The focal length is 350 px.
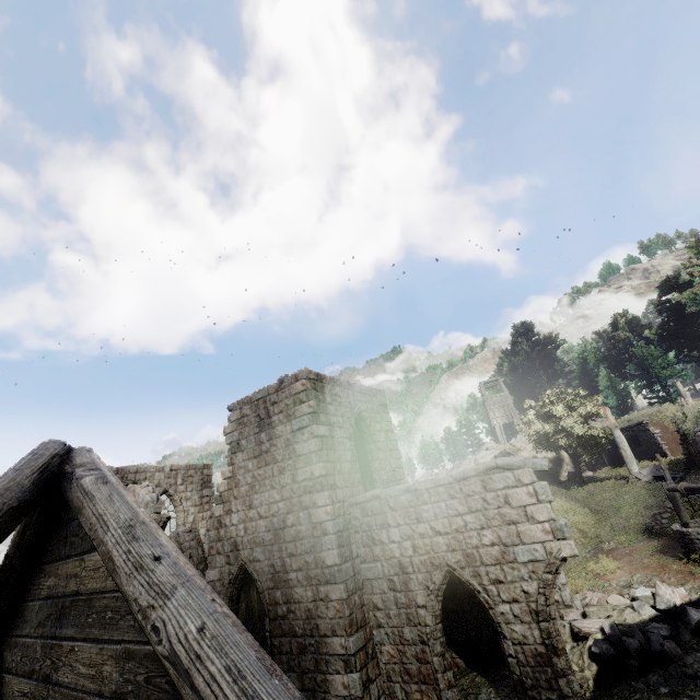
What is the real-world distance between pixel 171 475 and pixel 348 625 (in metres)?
14.8

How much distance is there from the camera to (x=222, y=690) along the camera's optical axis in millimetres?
1881

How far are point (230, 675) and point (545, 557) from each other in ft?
29.3

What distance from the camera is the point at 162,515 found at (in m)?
16.0

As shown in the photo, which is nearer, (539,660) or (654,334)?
(539,660)

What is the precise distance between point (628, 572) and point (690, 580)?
2096mm

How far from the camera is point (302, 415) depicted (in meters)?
12.1

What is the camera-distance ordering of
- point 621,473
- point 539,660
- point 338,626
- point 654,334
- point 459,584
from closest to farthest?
1. point 539,660
2. point 338,626
3. point 459,584
4. point 621,473
5. point 654,334

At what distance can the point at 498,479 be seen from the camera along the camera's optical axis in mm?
9305

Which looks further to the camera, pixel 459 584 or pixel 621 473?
pixel 621 473

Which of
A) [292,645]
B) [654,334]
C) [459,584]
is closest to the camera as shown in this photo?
[292,645]

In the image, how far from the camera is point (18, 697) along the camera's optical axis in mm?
3832

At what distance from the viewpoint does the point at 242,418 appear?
542 inches

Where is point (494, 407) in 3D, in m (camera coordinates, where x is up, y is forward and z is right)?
(-7.72, 47.06, 19.49)

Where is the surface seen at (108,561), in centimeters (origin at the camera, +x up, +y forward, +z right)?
(-167, 277, -191)

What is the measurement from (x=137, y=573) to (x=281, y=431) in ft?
32.9

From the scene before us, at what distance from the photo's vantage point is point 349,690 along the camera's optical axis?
29.9 ft

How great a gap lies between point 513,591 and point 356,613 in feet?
14.3

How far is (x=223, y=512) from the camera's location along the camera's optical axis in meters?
13.2

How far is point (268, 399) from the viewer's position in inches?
520

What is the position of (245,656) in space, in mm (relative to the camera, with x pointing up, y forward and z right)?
(-1782, 2033, -607)

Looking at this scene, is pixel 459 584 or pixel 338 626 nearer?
pixel 338 626

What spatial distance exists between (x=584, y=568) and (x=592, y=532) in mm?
3364
